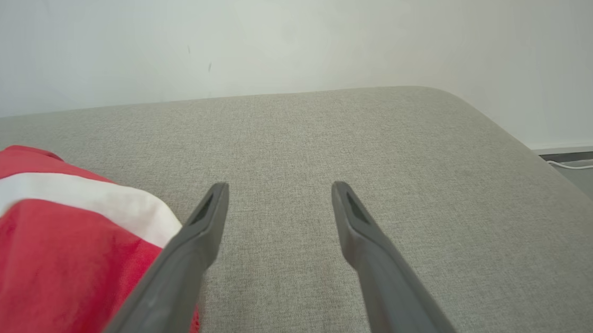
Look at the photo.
Q: hey which is further back, point 571,90 or point 34,96
A: point 571,90
Q: Which of the two, point 58,18 or point 562,289, is further from the camera?
A: point 58,18
Q: Which would the camera see as farther away: point 459,263 or point 296,151?
A: point 296,151
Q: Let me know the depth of point 297,222. Measure in mm. Number only.
A: 201
